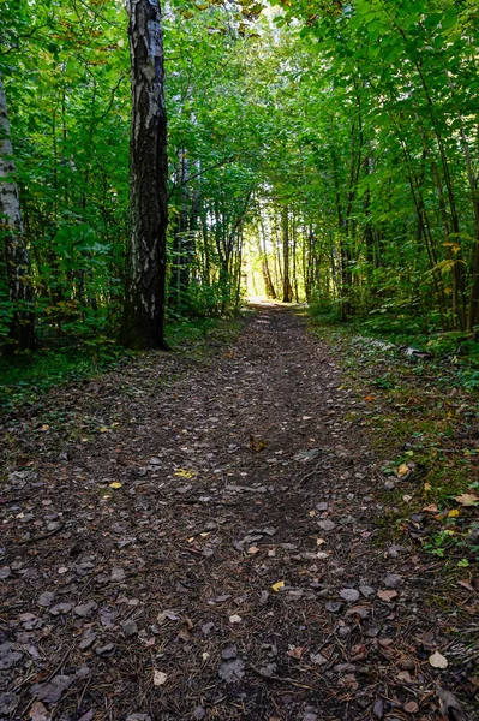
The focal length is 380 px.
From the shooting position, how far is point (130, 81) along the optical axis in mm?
7719

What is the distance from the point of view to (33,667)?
190cm

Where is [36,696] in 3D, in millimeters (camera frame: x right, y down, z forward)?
(-936, 1547, 1766)

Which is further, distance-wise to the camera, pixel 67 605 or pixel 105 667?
pixel 67 605

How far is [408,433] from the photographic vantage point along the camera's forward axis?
3.81 metres

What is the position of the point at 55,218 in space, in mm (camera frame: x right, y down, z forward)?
(-3533, -2736, 7363)

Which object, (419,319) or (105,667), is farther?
(419,319)

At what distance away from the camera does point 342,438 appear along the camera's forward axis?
165 inches

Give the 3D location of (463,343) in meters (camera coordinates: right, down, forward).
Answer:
(3.27, -0.25, 5.57)

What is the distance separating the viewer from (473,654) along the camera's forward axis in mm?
1769

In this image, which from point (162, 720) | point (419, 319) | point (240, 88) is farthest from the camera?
point (240, 88)

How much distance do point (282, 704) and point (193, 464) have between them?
8.07 feet

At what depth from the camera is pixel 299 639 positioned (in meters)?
2.02

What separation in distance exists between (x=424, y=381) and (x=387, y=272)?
2686mm

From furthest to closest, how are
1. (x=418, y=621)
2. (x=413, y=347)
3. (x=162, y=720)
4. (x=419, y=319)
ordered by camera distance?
(x=419, y=319) > (x=413, y=347) > (x=418, y=621) > (x=162, y=720)

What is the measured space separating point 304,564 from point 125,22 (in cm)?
1133

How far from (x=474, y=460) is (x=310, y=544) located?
1548mm

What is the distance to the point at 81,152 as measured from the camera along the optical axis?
743 centimetres

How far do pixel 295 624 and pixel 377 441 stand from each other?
84.9 inches

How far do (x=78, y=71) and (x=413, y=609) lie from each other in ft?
31.6

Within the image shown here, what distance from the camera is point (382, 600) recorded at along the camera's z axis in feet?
7.12

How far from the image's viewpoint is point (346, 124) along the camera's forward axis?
10492mm

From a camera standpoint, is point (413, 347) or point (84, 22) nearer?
point (413, 347)
